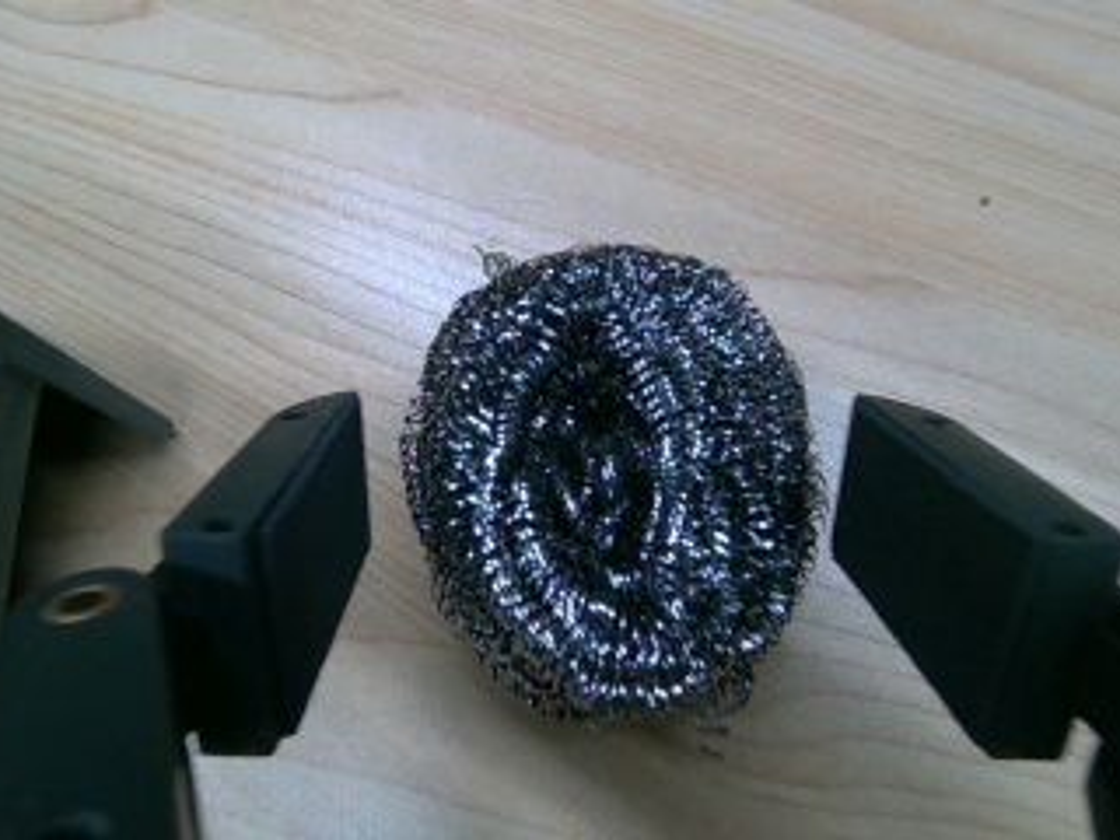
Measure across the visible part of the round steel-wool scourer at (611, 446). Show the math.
Real span ≈ 6.2 cm
Endpoints: (603, 246), (622, 714)
Span in the image = √((622 - 603)² + (714 - 246)²) = 468 px
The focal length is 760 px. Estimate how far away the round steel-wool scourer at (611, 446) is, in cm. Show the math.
Depth = focal length × real span / span in the image = 760 × 6.2 / 468 = 10.1 cm
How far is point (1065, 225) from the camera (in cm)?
14.6
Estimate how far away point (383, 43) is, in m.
0.167
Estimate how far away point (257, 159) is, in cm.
15.9
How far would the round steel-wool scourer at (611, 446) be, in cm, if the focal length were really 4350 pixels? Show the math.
Depth = focal length × real span / span in the image = 4350 × 6.2 / 468 = 57.6 cm
